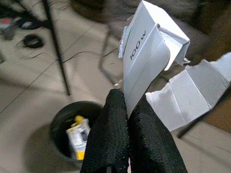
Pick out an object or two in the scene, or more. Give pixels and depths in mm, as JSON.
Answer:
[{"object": "torn white cardboard carton", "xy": [152, 62], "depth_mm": 64}, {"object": "bin", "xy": [74, 123], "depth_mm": 701}]

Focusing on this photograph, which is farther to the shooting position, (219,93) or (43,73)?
(43,73)

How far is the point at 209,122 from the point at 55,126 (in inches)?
32.32

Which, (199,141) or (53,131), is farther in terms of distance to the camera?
(199,141)

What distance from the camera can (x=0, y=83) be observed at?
93.9cm

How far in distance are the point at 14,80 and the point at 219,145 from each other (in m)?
1.250

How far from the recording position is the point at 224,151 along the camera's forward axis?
0.833 m

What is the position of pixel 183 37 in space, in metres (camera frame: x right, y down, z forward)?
(0.030, -0.022, 0.068)

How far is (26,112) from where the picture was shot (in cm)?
85.1

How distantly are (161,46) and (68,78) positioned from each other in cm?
98.9

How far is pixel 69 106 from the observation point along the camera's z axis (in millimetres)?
636

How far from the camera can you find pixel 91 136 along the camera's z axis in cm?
6.1

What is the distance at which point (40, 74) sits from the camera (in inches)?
39.34

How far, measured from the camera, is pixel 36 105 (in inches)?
34.46

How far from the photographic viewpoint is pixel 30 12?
598mm

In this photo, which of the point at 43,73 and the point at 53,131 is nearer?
the point at 53,131

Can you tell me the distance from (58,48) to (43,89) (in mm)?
361

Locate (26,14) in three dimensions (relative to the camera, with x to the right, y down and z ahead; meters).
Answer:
(-0.351, -0.285, 0.605)
